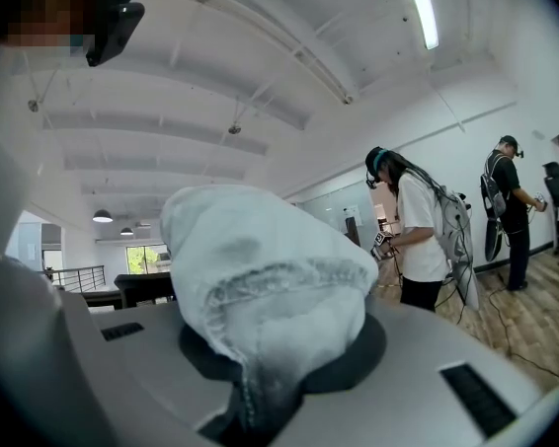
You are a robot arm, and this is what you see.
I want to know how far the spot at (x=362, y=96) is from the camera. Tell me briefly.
2.02 metres from the camera.
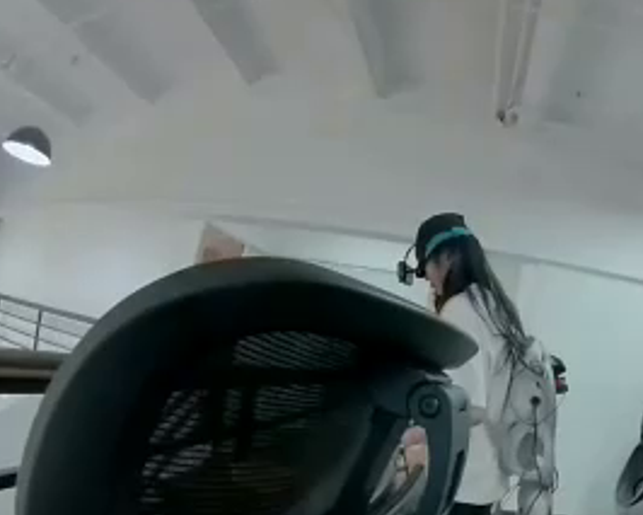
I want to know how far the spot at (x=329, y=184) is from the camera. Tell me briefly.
3.65 metres from the camera.
